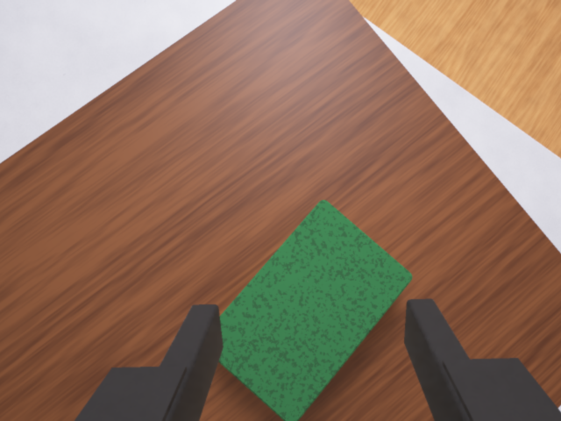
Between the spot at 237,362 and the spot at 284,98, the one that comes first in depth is the spot at 237,362.
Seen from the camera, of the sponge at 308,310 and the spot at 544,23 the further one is the spot at 544,23.
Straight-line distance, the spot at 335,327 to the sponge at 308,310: 0.7 inches.
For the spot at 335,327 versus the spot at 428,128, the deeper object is the spot at 428,128.
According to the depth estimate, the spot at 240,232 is 9.3 inches from the camera.
